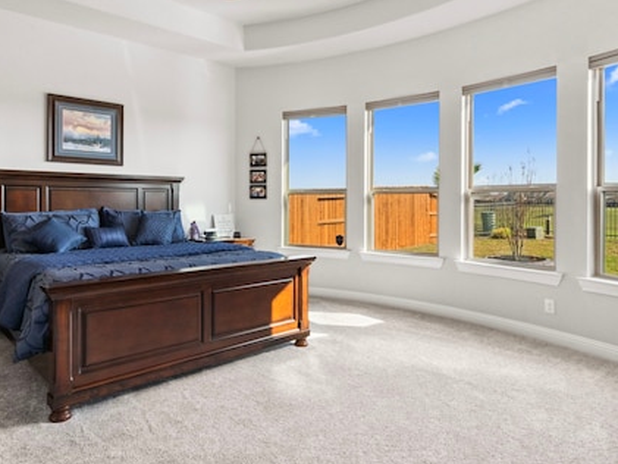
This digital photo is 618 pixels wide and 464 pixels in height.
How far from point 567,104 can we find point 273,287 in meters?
2.66

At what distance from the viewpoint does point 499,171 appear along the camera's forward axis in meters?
4.40

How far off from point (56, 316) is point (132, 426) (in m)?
0.68

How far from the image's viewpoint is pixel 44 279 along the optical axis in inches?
98.6

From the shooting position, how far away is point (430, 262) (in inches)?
190

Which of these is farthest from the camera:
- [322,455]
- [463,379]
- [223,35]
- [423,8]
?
[223,35]

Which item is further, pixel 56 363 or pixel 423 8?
pixel 423 8

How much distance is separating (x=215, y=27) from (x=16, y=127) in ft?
7.26

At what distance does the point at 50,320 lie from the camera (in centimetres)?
242

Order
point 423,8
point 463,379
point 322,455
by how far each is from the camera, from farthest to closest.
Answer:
1. point 423,8
2. point 463,379
3. point 322,455

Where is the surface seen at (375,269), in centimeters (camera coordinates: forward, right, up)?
(524, 70, -40)

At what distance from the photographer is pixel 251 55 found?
5253 millimetres

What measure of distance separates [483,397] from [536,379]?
520 millimetres

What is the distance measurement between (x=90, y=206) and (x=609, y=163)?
14.4 ft

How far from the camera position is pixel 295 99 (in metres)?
5.57

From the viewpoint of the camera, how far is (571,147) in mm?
3785

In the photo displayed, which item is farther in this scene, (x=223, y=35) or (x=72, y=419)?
(x=223, y=35)

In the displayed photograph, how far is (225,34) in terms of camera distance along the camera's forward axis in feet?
16.2

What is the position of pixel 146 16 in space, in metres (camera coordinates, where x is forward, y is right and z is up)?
(4.23, -1.54, 2.03)

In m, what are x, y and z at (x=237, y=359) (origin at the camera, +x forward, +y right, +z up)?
(3.27, -0.51, -0.87)

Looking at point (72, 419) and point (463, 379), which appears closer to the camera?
point (72, 419)

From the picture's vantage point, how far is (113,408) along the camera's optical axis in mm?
2517

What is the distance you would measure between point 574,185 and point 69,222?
4126 millimetres
